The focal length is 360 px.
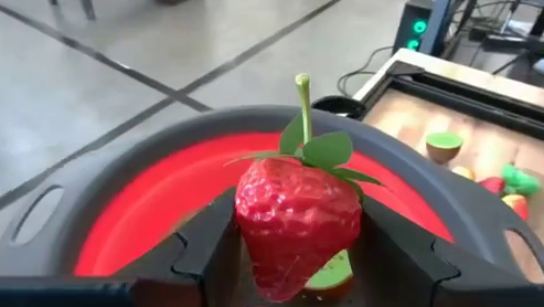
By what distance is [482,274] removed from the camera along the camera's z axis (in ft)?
0.200

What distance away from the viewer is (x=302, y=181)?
3.35 inches

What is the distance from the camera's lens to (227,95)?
2.247 metres

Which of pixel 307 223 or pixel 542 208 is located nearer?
pixel 307 223

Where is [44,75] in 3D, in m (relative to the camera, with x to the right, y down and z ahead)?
(-1.534, -0.524, 2.334)

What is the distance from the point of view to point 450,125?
0.617 metres

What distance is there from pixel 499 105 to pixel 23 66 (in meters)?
2.818

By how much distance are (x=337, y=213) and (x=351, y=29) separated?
10.522 feet

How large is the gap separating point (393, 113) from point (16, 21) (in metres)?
3.499

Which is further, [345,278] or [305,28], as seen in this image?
[305,28]

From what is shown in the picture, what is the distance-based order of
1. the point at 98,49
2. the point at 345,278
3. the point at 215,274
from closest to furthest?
1. the point at 215,274
2. the point at 345,278
3. the point at 98,49

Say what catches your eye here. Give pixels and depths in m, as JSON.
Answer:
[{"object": "red strawberry", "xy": [297, 219], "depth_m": 0.080}]

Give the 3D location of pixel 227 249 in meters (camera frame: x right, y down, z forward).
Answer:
(-0.009, 0.020, 0.076)

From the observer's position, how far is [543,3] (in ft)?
4.264

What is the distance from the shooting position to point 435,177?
0.192 m

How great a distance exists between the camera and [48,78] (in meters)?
2.301

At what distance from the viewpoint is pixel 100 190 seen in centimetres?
17.9

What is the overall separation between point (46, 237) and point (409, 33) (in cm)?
227.8
